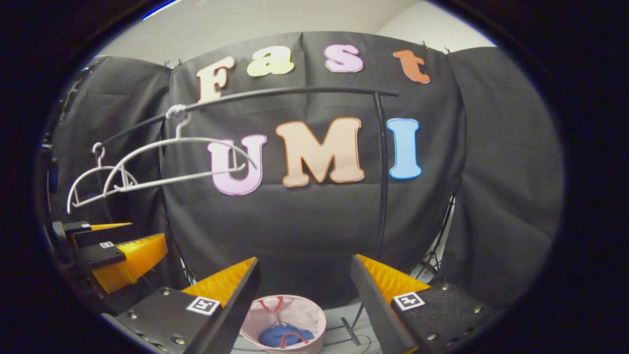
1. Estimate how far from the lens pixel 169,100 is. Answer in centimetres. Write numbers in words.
Seventy-three centimetres.
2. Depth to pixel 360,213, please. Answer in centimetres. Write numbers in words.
Seventy-three centimetres.
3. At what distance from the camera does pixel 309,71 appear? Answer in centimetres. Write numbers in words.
Seventy-one centimetres.
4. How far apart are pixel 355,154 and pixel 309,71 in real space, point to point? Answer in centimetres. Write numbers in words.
Fifty-one centimetres.
